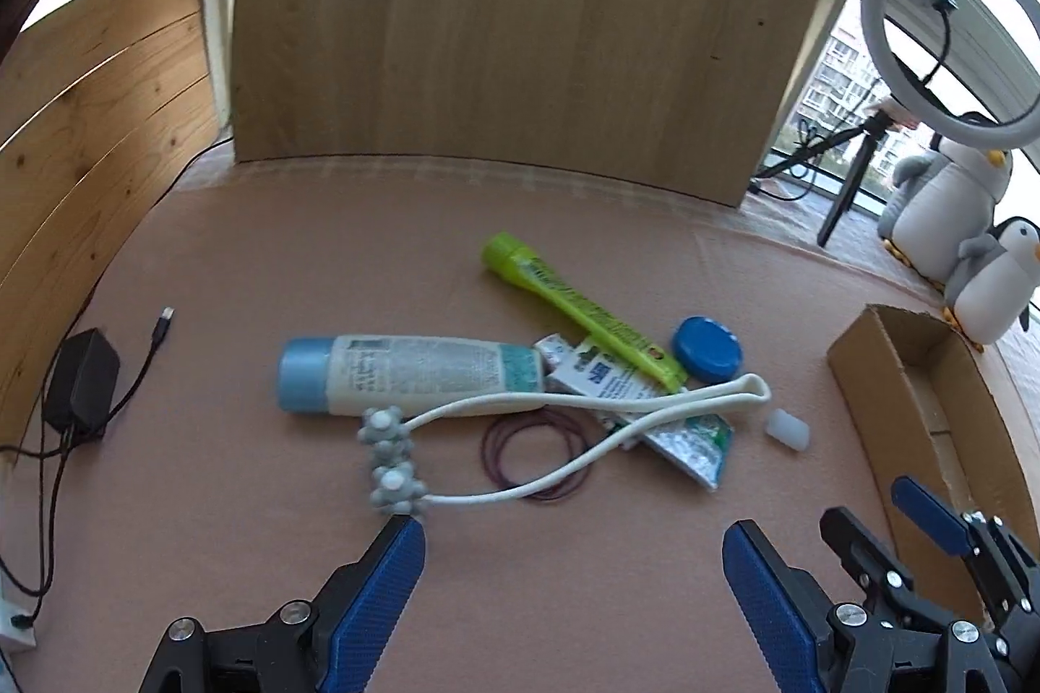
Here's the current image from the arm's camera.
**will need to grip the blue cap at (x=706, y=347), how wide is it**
Around 5 centimetres across.

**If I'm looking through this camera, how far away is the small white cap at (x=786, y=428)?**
Close to 27 centimetres.

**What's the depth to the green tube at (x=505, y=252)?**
27 centimetres or so.

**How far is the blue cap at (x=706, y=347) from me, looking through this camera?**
The blue cap at (x=706, y=347) sits about 28 centimetres away.

